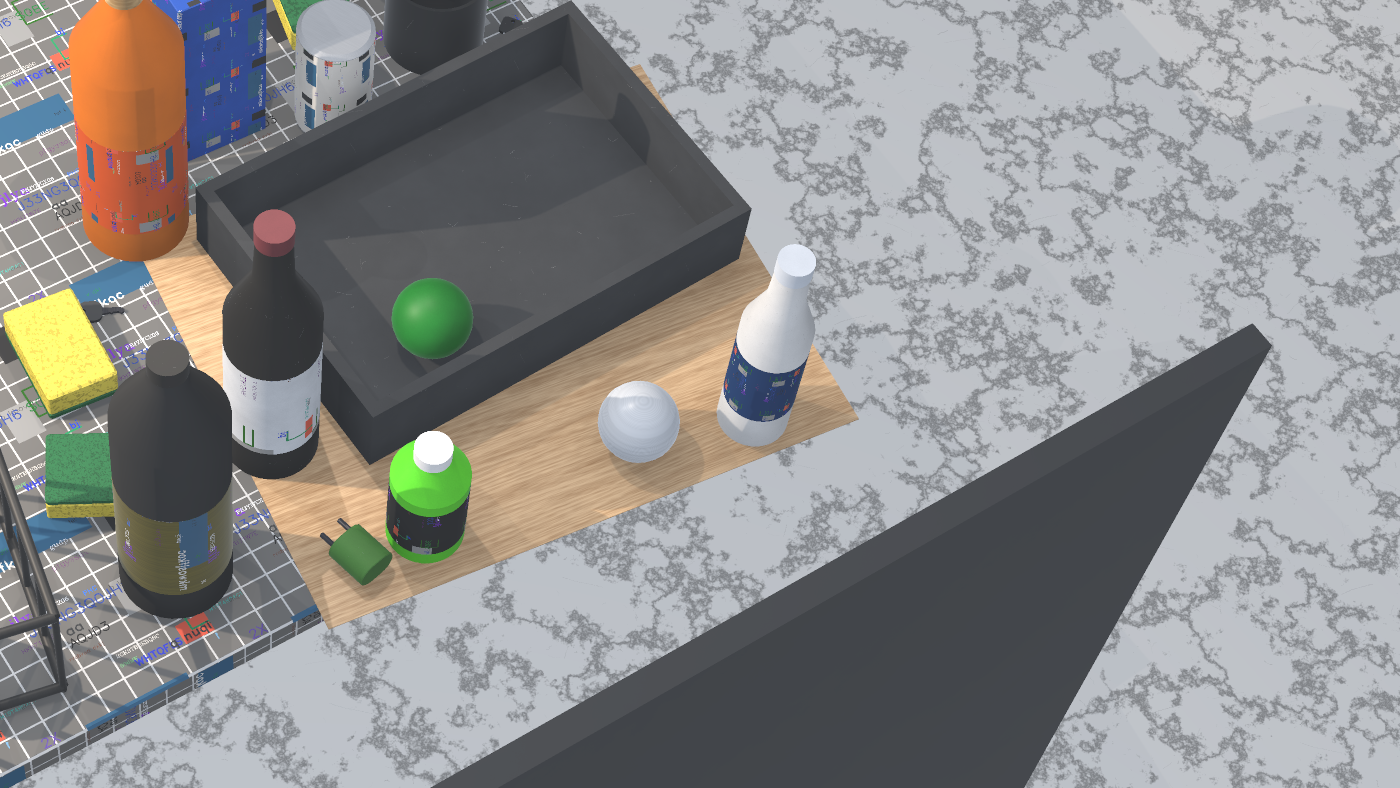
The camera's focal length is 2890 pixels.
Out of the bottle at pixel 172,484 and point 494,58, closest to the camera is the bottle at pixel 172,484.
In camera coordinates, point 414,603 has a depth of 10.1 ft.
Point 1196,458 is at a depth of 6.5 ft.
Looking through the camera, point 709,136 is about 11.3 ft away.
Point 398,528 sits 7.4 ft from the camera.
